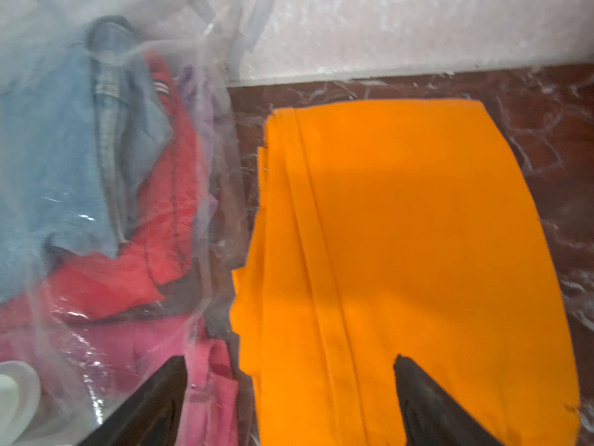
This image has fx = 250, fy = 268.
Distance to the point at 544,181 exceeds distance to the point at 159,299 by how much?
(1) 6.9 centimeters
(2) 3.6 centimeters
(3) 13.4 centimeters
(2)
The point at 204,33 further away than the point at 526,176?
(1) No
(2) Yes
(2)
Has the point at 567,419 got more than 30 centimeters of space between it and the camera?
(1) No
(2) Yes
(1)
What's the depth to the point at 320,37?
(1) 75.7 centimeters
(2) 32.5 centimeters
(3) 49.6 centimeters
(2)
camera to the point at 22,76 distance pls
(1) 22.5 centimeters
(2) 48.2 centimeters
(3) 10.5 centimeters
(1)
